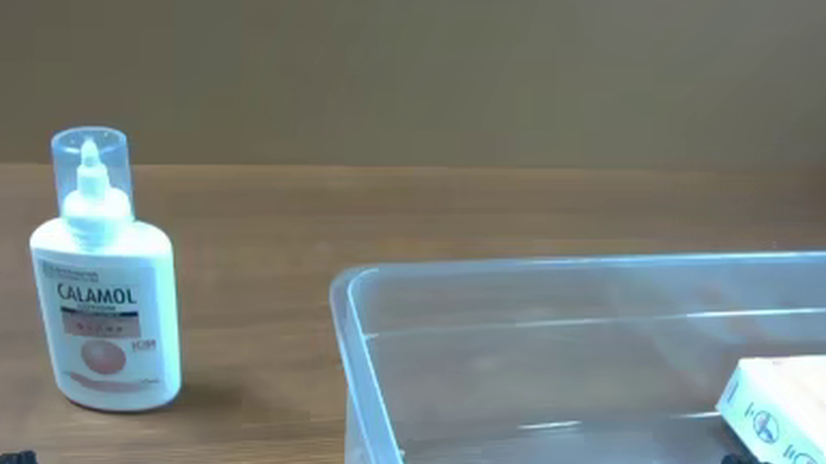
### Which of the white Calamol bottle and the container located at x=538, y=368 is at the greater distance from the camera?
container

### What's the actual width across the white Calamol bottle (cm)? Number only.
5.9

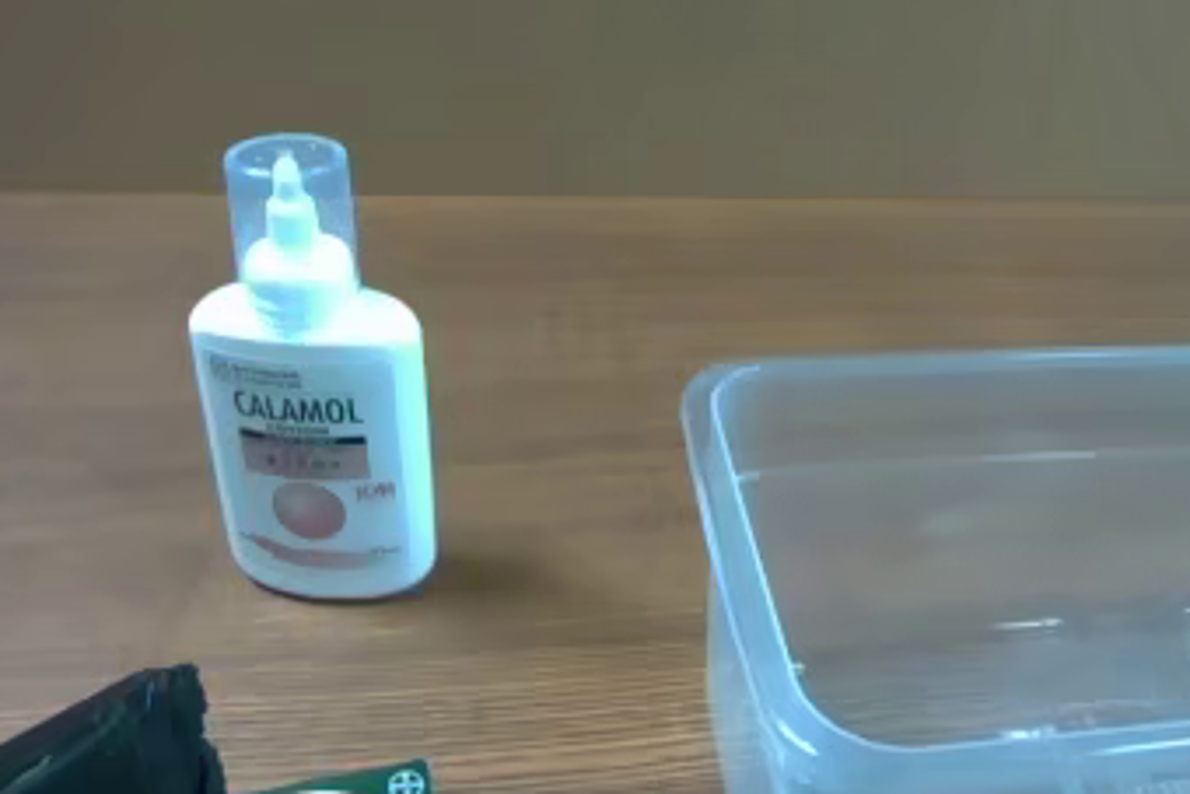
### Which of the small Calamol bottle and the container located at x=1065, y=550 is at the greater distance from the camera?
container

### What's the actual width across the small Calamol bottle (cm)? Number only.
6.0

